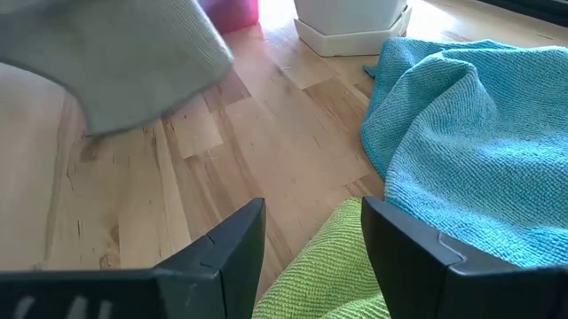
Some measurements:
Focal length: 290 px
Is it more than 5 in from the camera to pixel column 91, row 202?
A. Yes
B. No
A.

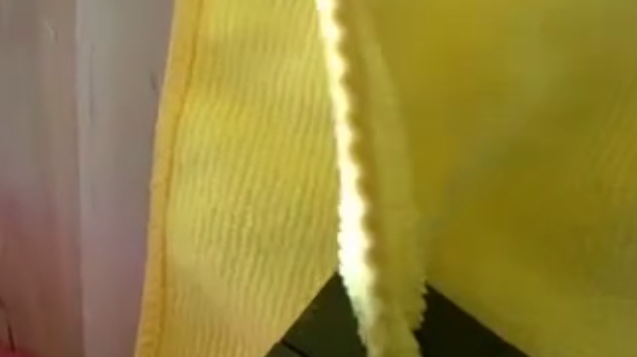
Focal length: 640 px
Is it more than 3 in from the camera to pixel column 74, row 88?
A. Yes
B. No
A.

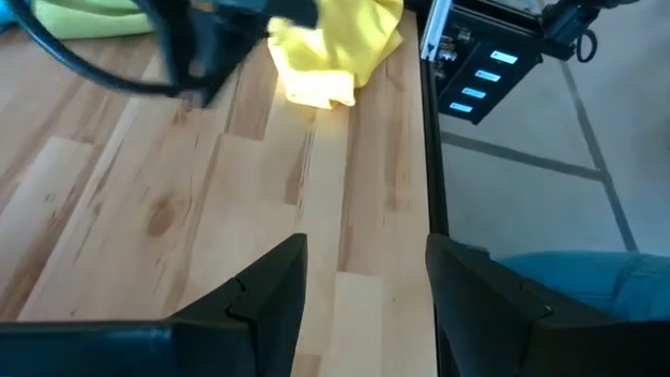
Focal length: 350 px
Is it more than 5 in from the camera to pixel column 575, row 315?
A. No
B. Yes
A.

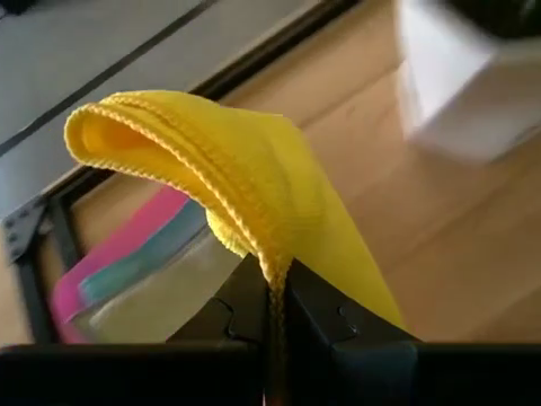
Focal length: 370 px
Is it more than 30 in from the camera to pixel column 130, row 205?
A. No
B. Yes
A.

